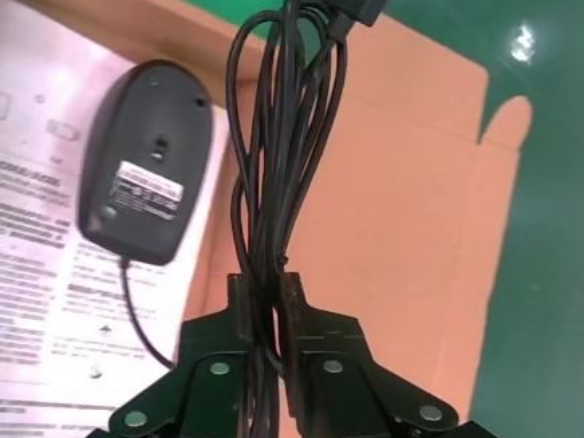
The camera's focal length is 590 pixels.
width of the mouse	5.9 centimeters
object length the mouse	9.5 centimeters
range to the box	37.4 centimeters
